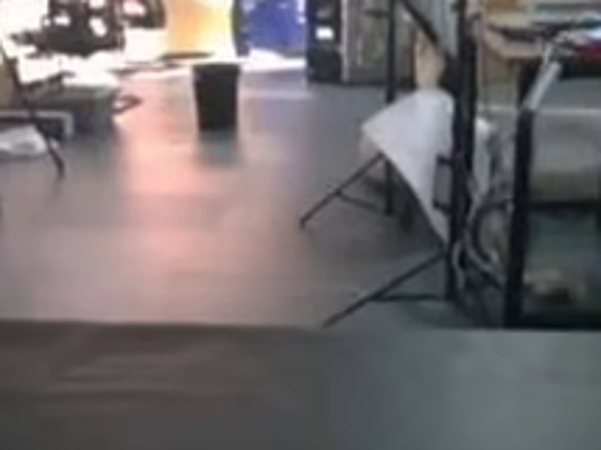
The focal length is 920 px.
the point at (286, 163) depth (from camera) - 4492mm
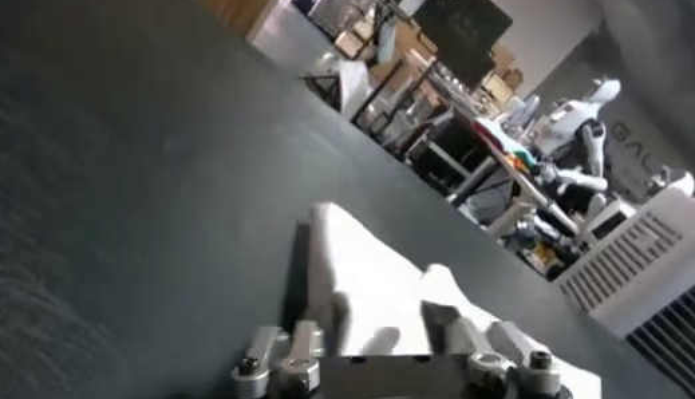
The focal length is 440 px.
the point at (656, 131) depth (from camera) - 6476mm
